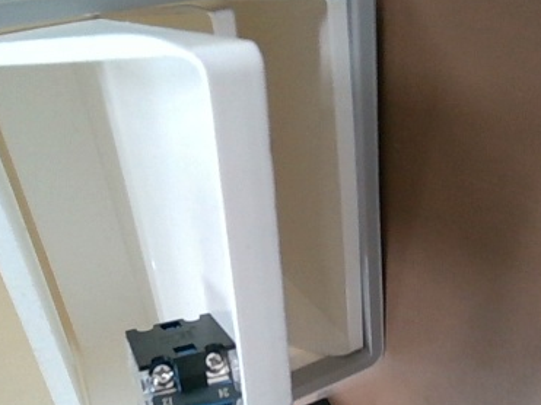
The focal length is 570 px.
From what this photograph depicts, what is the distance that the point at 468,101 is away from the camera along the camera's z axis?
28.2 cm

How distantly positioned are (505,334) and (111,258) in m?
0.236

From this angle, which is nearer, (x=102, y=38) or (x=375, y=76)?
(x=102, y=38)

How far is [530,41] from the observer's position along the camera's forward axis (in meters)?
0.240

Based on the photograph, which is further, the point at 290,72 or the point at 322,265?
the point at 322,265

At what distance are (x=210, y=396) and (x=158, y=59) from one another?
0.129 meters

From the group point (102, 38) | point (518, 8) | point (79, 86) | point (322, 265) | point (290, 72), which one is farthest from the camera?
point (322, 265)

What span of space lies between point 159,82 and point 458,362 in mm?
238

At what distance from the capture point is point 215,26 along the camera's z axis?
300 millimetres

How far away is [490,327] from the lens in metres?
0.300

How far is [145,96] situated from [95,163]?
8.7cm

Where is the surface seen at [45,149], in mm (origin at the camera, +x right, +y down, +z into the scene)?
(-121, -28, 319)

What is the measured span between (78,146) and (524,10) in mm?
236

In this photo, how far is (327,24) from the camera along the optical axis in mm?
332

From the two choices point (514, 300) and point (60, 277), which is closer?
point (514, 300)

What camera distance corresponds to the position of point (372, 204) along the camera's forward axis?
370mm

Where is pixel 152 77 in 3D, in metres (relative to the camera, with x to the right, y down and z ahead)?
(-0.048, -0.050, 0.242)

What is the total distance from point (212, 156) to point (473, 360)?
0.262 meters

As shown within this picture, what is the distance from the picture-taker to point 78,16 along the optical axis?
267 mm

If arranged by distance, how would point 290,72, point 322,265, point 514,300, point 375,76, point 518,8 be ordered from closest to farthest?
point 518,8 → point 514,300 → point 375,76 → point 290,72 → point 322,265

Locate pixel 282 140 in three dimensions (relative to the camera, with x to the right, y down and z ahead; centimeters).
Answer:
(0.9, -4.3, 41.0)

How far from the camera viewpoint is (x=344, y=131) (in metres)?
0.354

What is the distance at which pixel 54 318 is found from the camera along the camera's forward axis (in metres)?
0.315
